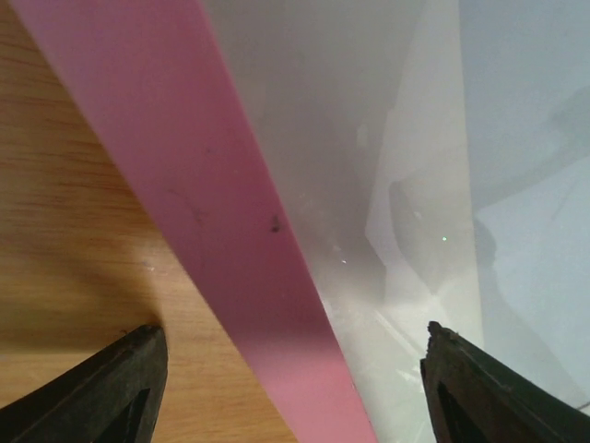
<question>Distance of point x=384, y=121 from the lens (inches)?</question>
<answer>It's 3.3 inches away.</answer>
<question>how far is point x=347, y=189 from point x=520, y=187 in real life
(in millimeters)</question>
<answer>approx 54 millimeters</answer>
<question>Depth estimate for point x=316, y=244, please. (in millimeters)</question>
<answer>Depth: 96 millimeters.</answer>
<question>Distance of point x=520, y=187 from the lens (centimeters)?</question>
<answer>About 10.4 centimeters from the camera.</answer>
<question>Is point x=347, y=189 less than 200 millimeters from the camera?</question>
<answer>Yes</answer>
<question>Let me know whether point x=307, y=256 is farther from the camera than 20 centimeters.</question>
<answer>No</answer>
